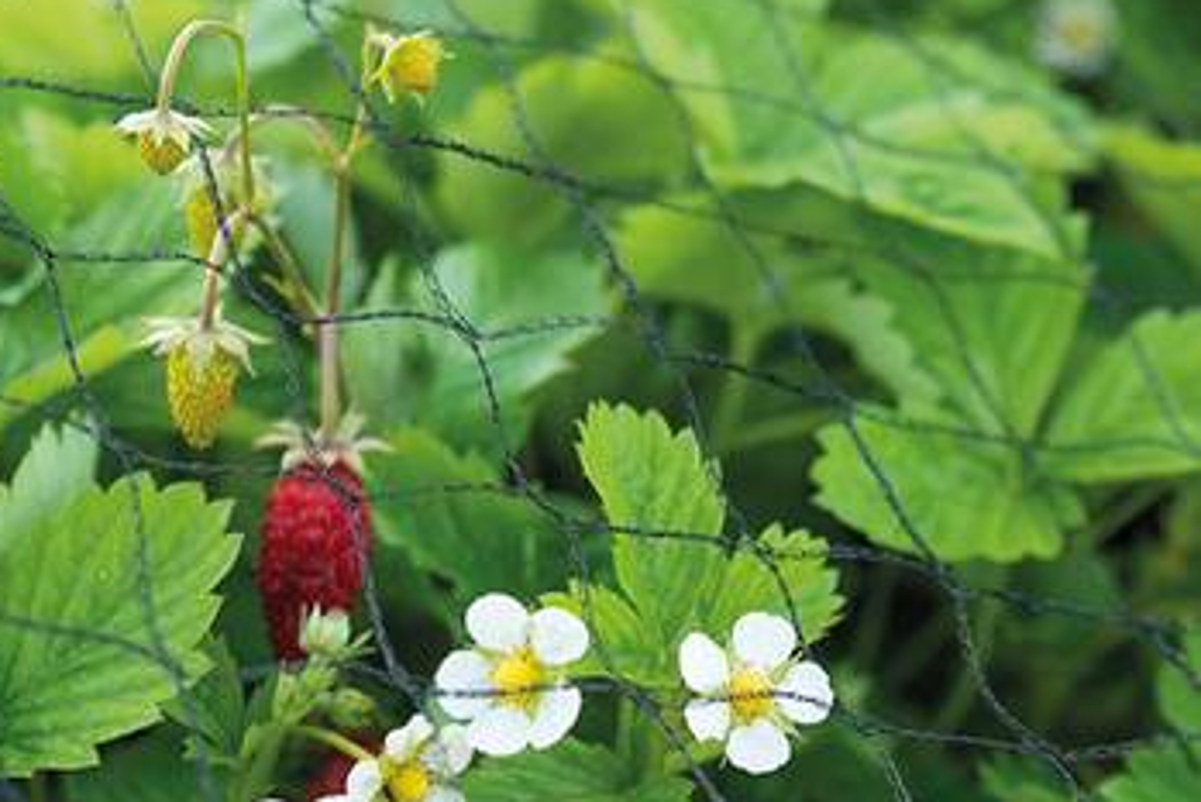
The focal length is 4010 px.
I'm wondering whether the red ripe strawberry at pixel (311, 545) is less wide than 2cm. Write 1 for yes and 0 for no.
1
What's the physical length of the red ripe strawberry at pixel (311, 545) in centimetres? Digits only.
1.9
